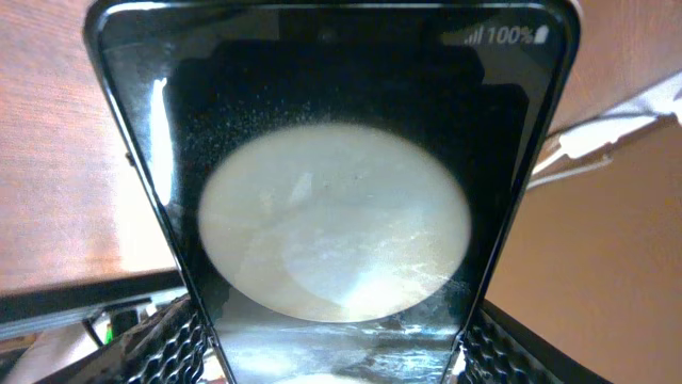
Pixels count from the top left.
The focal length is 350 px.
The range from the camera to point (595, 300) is 72.1 centimeters.
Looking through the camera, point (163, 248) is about 29.7 centimeters away.
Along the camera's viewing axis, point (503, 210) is 7.2 centimeters out.
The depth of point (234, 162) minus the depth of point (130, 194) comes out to -13.1 centimeters.
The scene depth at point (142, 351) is 6.3 centimeters.
